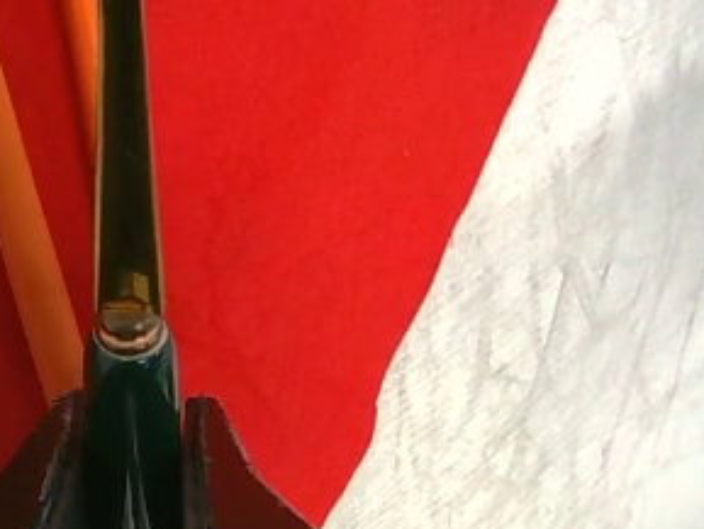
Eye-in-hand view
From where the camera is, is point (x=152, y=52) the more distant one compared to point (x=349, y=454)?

Nope.

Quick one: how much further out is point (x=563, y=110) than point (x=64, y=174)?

The camera's distance to point (x=563, y=110) is greater than its distance to point (x=64, y=174) by 100 mm.

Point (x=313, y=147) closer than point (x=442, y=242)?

Yep.

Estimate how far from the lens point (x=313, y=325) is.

The camera is separated from point (x=313, y=325) by 194 mm.

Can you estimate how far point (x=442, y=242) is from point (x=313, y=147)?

The Euclidean distance from point (x=313, y=147) to point (x=442, y=242) measures 48 mm.

